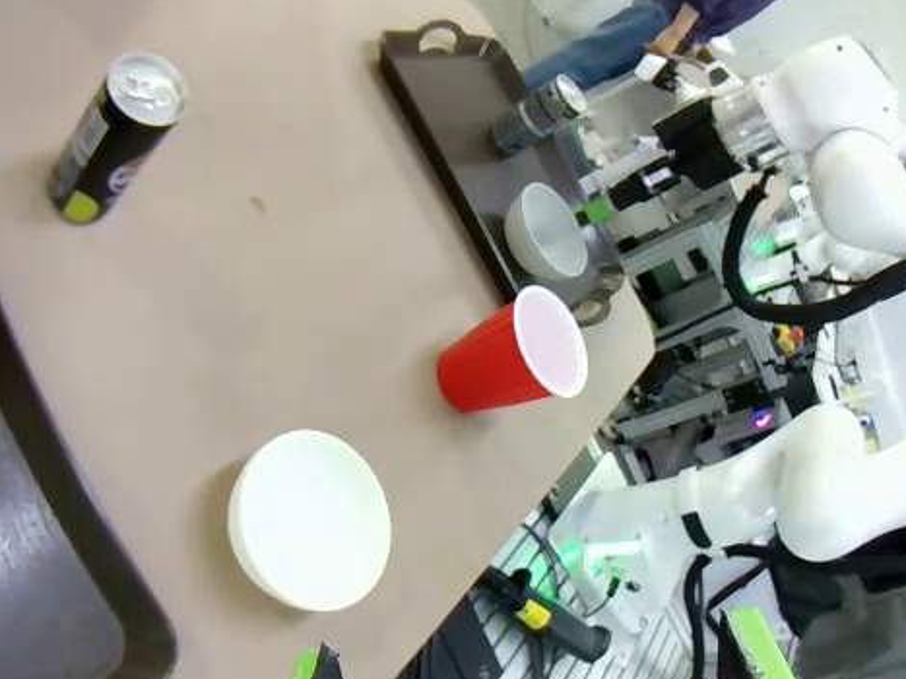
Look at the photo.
**Estimate the camera's range to the bowl seen at column 540, row 226.**
Roughly 761 millimetres.

**I'm wondering whether the red cup seen at column 522, row 355 is less wide than 130 millimetres. (yes/no)**
yes

**Tell me the distance between the camera and the red cup seen at column 522, row 355.**
542 millimetres, roughly.

**Give me the longest visible dimension of the red cup seen at column 522, row 355.**
Somewhere around 124 millimetres.

